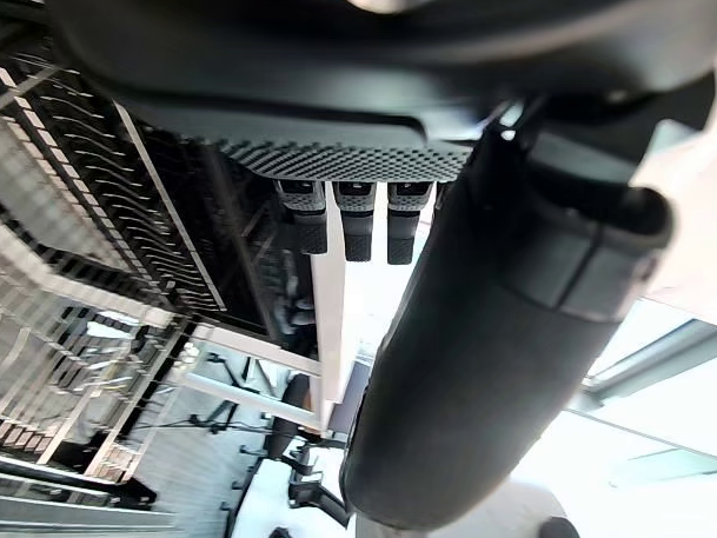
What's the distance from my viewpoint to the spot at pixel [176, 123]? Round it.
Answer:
0.05 m
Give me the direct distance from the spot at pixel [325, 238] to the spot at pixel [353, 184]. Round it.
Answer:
0.04 m
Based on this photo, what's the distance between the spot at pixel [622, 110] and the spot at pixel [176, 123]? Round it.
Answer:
0.06 m
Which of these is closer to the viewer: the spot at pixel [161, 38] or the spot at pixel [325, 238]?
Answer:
the spot at pixel [161, 38]
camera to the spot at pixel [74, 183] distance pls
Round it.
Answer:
0.49 m
